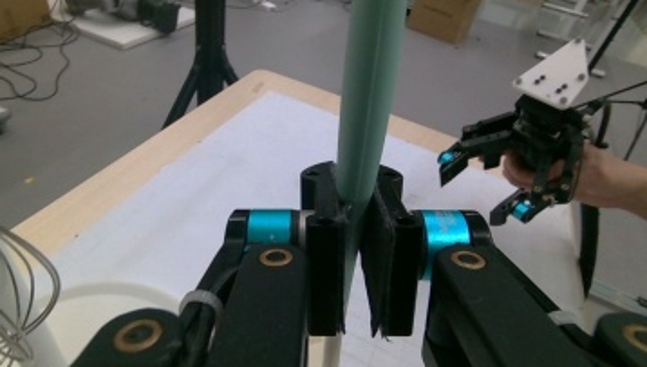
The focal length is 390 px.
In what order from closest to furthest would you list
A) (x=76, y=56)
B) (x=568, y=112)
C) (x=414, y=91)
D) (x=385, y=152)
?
(x=568, y=112)
(x=385, y=152)
(x=76, y=56)
(x=414, y=91)

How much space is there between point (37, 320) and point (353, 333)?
253 millimetres

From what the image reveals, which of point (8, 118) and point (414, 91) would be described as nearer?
point (8, 118)

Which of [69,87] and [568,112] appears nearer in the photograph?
[568,112]

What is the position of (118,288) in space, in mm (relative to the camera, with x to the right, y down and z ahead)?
(-182, 93, 340)

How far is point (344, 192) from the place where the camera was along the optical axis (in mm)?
92

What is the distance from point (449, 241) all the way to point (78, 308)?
0.344 metres

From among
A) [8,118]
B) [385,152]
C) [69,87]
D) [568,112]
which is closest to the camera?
[568,112]

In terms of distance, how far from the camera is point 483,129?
1.370 feet

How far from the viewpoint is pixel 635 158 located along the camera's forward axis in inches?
81.88

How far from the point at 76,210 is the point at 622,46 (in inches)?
172.86

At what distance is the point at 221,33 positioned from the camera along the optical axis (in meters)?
1.384

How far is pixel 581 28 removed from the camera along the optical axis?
3664mm

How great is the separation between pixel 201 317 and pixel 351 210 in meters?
0.043

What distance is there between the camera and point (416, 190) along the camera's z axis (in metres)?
0.541

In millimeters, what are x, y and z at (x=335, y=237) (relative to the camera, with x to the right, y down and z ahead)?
(2, 11, 81)

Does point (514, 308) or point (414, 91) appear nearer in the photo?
point (514, 308)

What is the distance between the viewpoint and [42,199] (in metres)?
1.181

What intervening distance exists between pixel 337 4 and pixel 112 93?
85.16 inches

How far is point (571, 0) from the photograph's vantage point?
4089mm

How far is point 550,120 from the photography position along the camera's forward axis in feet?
1.176

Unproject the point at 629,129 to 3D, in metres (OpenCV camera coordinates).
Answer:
(1.770, -0.315, 2.310)

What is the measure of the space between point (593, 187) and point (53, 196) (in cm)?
137.8
